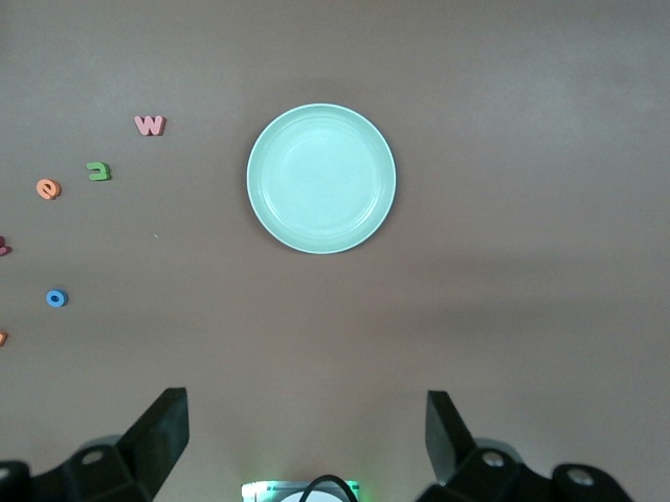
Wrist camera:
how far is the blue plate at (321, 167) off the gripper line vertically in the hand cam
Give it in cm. up: 13 centimetres
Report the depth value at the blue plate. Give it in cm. roughly 55 centimetres
